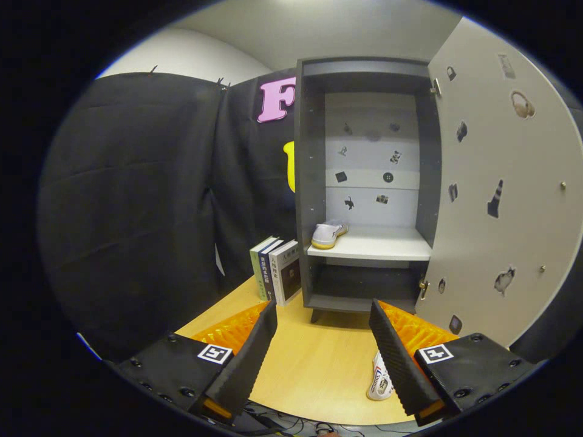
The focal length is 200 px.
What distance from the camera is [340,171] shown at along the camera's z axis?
690mm

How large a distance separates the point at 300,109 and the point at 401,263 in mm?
677

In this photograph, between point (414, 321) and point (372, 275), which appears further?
point (372, 275)

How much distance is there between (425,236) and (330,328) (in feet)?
1.463

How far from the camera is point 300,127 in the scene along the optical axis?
1.382 feet

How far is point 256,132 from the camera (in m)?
0.871

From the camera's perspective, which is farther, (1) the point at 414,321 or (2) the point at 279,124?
(2) the point at 279,124

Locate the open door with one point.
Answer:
(505, 200)

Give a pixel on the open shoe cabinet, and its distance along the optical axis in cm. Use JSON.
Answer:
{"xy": [367, 181], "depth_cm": 66.5}

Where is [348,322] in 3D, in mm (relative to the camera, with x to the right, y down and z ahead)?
(166, 382, 535)

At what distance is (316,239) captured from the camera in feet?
1.722

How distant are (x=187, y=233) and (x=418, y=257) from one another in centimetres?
96.1

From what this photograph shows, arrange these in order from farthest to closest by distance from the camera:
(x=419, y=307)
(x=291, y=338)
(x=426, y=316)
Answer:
(x=291, y=338) > (x=419, y=307) > (x=426, y=316)

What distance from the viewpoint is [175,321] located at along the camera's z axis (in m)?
0.770

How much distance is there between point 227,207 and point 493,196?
1.022m

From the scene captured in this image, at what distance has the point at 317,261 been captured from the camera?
0.622 meters

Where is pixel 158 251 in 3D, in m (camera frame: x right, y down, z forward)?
(-0.630, 0.162, 0.767)

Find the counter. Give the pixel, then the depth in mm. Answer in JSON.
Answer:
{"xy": [317, 364], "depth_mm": 387}

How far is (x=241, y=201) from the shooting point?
95.7 centimetres

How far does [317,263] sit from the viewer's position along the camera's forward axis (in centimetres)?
62.3
